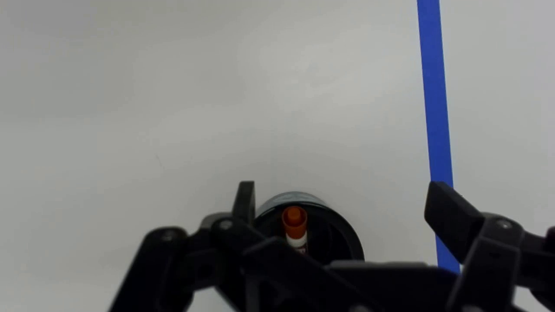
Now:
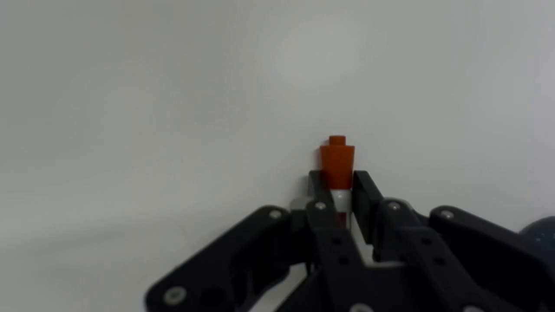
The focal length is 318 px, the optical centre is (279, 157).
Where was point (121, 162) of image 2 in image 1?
[61, 111]
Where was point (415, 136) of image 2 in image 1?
[218, 128]
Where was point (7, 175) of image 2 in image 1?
[8, 107]
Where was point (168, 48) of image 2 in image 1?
[94, 58]
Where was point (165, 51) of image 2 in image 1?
[92, 60]
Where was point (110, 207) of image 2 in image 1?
[52, 133]
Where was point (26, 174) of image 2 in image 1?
[16, 109]
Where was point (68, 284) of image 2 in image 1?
[26, 166]
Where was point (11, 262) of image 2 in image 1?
[2, 150]
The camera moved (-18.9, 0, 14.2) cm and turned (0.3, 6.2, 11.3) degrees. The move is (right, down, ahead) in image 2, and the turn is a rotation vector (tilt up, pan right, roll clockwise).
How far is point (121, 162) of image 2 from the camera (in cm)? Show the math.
In image 1: (61, 111)
Lens distortion: small
With the camera's turn undone = (61, 111) rotated by (-0.3, -6.2, -11.3) degrees = (1, 160)
Shift in x = 1 - 121 = -120 px
Pixels from centre = 1 - 279 = -278 px
Depth = (focal length * move right - pixels from centre * move ahead) / shift = (318 * (-18.9) - (-278) * 14.2) / (-120) = (-6010.2 - (-3947.6)) / (-120) = -2062.6 / (-120) = 17.2 cm
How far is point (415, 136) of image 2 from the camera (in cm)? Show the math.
In image 1: (218, 128)
Lens distortion: small
With the camera's turn undone = (218, 128) rotated by (-0.3, -6.2, -11.3) degrees = (177, 145)
Shift in x = 177 - 415 = -238 px
Pixels from centre = 177 - 279 = -102 px
Depth = (focal length * move right - pixels from centre * move ahead) / shift = (318 * (-18.9) - (-102) * 14.2) / (-238) = (-6010.2 - (-1448.4)) / (-238) = -4561.8 / (-238) = 19.2 cm
